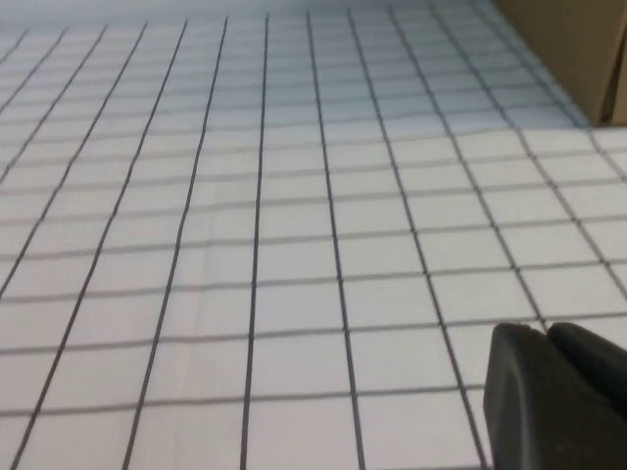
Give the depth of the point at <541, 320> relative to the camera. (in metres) Close to 0.285 metres.
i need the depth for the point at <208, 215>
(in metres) I'd estimate 0.369 metres.
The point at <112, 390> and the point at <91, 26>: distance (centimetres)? About 52.9 centimetres.
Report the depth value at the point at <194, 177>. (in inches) Close to 15.9 inches.
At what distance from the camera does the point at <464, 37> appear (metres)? Approximately 0.580 metres.
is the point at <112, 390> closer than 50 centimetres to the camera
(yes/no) yes
